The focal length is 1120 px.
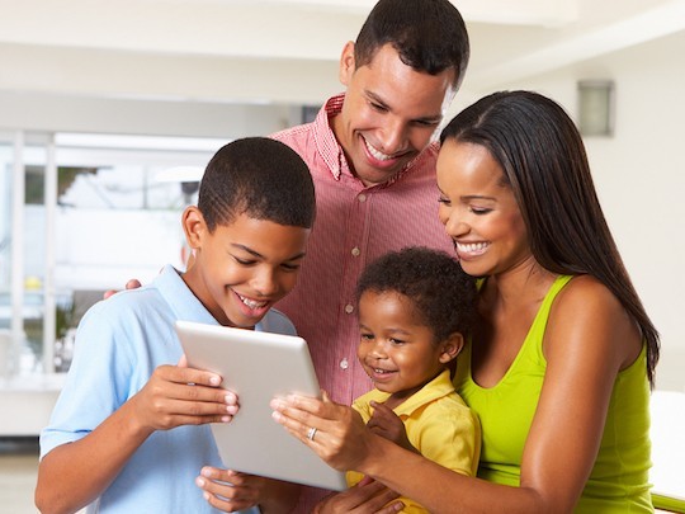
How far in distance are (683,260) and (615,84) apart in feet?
4.18

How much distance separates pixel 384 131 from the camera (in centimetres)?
201

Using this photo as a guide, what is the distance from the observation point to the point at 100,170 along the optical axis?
10.6 m

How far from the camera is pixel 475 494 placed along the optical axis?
62.9 inches

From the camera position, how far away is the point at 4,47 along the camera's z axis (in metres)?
7.83

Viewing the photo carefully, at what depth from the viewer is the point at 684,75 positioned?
23.8 ft

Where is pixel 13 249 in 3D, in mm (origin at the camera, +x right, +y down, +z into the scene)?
(-2887, -67, 9792)

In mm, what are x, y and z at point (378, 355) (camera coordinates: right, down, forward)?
(65, 177, 2002)

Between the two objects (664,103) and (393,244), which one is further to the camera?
(664,103)

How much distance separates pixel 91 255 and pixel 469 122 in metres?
9.12

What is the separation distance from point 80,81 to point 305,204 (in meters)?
6.43

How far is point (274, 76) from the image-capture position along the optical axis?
26.8 feet

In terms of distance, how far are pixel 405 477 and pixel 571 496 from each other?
0.83ft

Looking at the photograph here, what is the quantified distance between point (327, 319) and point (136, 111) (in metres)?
8.52

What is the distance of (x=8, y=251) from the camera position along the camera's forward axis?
10.0m

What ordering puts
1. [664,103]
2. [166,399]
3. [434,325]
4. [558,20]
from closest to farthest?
[166,399] < [434,325] < [558,20] < [664,103]

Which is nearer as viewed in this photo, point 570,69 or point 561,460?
point 561,460

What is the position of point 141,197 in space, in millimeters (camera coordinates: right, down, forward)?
(-1943, -576, 10796)

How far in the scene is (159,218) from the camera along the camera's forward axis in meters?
10.9

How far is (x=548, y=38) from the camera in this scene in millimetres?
6478

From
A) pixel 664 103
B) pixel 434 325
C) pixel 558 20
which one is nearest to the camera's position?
pixel 434 325

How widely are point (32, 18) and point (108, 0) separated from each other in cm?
46

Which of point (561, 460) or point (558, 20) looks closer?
point (561, 460)
